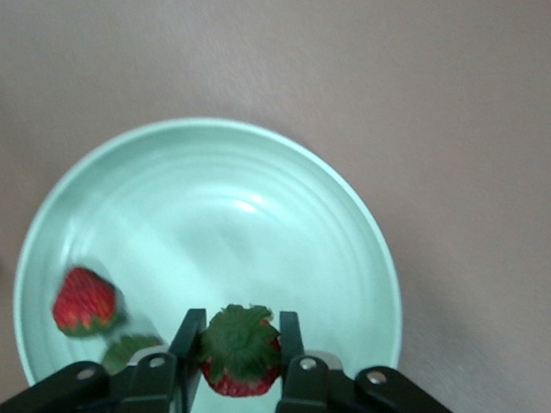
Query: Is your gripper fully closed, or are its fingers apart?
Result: My gripper's fingers are apart, with a strawberry between them.
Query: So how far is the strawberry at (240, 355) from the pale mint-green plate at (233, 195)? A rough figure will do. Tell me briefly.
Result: Roughly 103 millimeters in a straight line.
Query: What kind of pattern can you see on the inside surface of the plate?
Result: Faint concentric rings
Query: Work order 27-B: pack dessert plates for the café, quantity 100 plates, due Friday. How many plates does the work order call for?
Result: The work order calls for 100 plates.
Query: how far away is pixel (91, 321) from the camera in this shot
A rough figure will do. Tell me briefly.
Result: Roughly 204 millimeters from the viewpoint.
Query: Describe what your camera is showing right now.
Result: Strawberries with green leaves sit on a pale mint-green plate on a plain brownish-grey surface, with one of them between the black gripper fingers.
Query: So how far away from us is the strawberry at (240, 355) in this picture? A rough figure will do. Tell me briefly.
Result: Somewhere near 130 millimeters.
